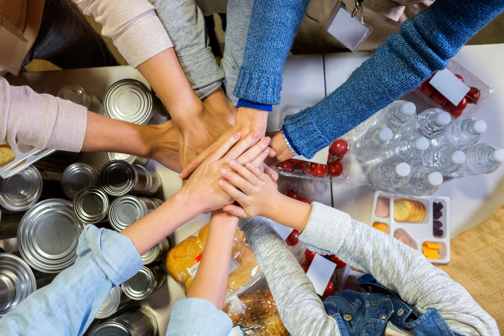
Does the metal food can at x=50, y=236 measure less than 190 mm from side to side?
Yep.

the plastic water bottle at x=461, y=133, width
52 mm.

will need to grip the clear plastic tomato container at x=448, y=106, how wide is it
105 mm.

